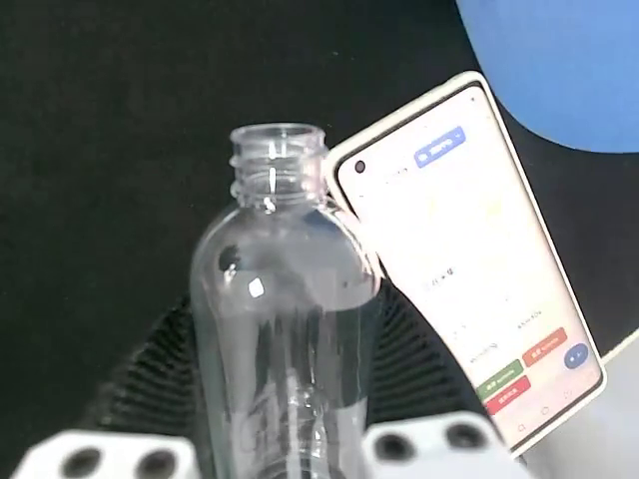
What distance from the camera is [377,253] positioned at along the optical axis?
18.3 cm

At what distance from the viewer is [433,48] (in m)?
0.173

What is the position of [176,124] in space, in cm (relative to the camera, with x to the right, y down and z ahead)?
(-4.7, -3.8, 15.5)

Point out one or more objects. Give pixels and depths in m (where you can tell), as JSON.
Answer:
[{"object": "phone", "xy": [459, 279], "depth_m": 0.193}, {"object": "uncapped clear bottle", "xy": [282, 298]}]

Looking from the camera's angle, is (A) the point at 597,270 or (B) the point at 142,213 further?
(A) the point at 597,270

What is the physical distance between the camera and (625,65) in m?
0.169

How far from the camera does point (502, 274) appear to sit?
0.197 m

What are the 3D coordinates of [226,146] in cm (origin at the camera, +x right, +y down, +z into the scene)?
(-3.1, -3.2, 16.0)

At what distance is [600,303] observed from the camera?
0.218 metres

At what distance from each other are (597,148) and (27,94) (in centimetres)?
21.7

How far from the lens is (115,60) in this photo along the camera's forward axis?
14.8 centimetres

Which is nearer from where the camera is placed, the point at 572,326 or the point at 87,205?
the point at 87,205

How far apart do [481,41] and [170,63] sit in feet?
0.394

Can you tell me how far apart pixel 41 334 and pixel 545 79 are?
21.1cm

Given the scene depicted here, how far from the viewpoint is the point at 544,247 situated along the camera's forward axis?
20.1 centimetres

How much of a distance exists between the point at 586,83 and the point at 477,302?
97mm

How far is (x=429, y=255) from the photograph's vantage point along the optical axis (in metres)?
0.188
